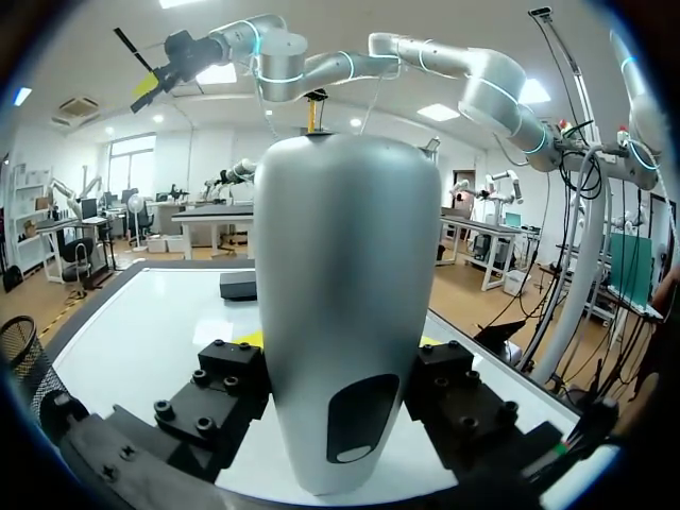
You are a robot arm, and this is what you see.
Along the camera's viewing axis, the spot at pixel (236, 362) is 0.2 ft out.
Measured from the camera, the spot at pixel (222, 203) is 11.4 ft away.
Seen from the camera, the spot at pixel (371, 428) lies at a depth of 0.2 ft.
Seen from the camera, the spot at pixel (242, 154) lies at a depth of 14.2 ft.
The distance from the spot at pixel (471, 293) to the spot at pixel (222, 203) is 13.0 ft.
